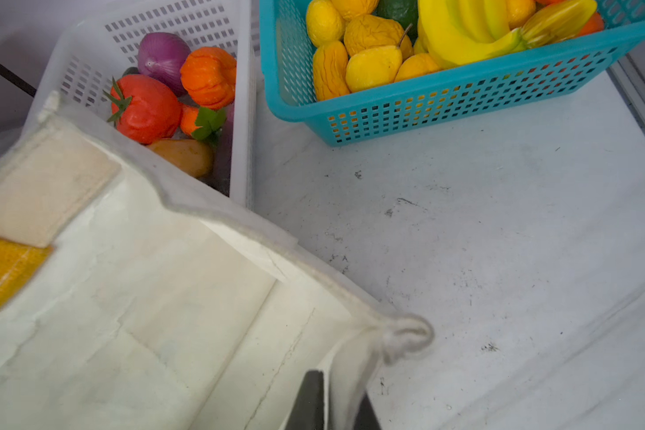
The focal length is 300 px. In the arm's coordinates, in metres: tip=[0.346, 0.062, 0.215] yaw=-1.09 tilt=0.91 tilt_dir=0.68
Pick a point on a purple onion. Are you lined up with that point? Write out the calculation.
Purple onion: at (163, 52)
Spot straight below the gripper: (376, 365)
Gap right in the image ~ -0.234 m
Gap up in the image ~ 0.331 m
Image right, in the arm's axes = (cos(yaw), sin(yaw)) = (cos(-1.09), sin(-1.09)) = (0.462, -0.887)
Image up, in the arm's axes = (-sin(yaw), cos(yaw)) = (0.887, 0.462)
Move = gap right * image right + gap up * image up = -0.234 * (0.462, -0.887) + 0.331 * (0.887, 0.462) = (0.185, 0.360) m
Goal = tip + move = (0.346, 0.062) + (0.185, 0.360) = (0.531, 0.422) m
Distance to move = sqrt(0.185**2 + 0.360**2) = 0.405 m
Lined up (within 0.02 m)? 0.405 >= 0.02, so no
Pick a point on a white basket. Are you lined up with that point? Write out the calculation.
White basket: at (198, 7)
Spot straight below the gripper: (376, 365)
Gap right in the image ~ -0.190 m
Gap up in the image ~ 0.386 m
Image right, in the arm's axes = (cos(yaw), sin(yaw)) = (cos(-1.09), sin(-1.09)) = (0.462, -0.887)
Image up, in the arm's axes = (-sin(yaw), cos(yaw)) = (0.887, 0.462)
Move = gap right * image right + gap up * image up = -0.190 * (0.462, -0.887) + 0.386 * (0.887, 0.462) = (0.255, 0.347) m
Goal = tip + move = (0.346, 0.062) + (0.255, 0.347) = (0.601, 0.409) m
Distance to move = sqrt(0.255**2 + 0.347**2) = 0.431 m
Lined up (within 0.02 m)? 0.431 >= 0.02, so no
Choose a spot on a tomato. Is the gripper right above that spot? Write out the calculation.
Tomato: at (145, 105)
Spot straight below the gripper: (376, 365)
Gap right in the image ~ -0.229 m
Gap up in the image ~ 0.245 m
Image right, in the arm's axes = (cos(yaw), sin(yaw)) = (cos(-1.09), sin(-1.09)) = (0.462, -0.887)
Image up, in the arm's axes = (-sin(yaw), cos(yaw)) = (0.887, 0.462)
Move = gap right * image right + gap up * image up = -0.229 * (0.462, -0.887) + 0.245 * (0.887, 0.462) = (0.112, 0.316) m
Goal = tip + move = (0.346, 0.062) + (0.112, 0.316) = (0.458, 0.378) m
Distance to move = sqrt(0.112**2 + 0.316**2) = 0.335 m
Lined up (within 0.02 m)? 0.335 >= 0.02, so no
